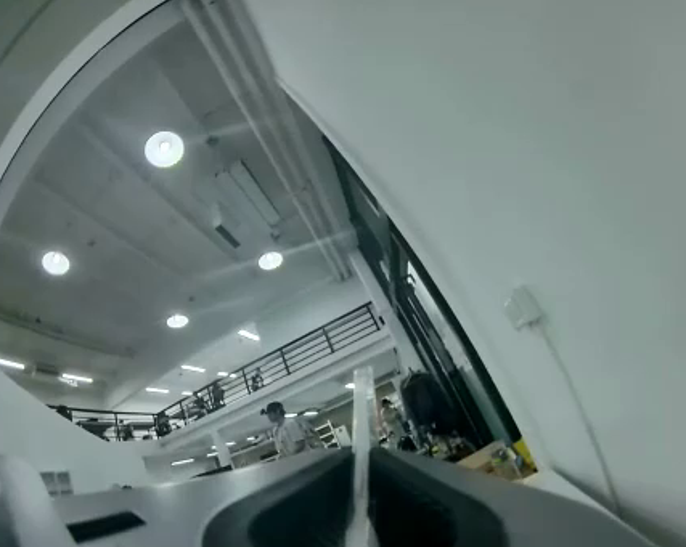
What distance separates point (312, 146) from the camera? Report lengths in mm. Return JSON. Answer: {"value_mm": 3407}
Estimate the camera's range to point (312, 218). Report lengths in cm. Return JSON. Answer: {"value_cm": 478.2}
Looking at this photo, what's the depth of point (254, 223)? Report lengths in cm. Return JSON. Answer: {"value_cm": 477.7}
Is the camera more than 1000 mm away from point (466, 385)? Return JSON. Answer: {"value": true}
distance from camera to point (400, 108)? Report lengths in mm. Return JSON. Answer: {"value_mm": 642}
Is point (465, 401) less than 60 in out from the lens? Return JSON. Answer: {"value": false}
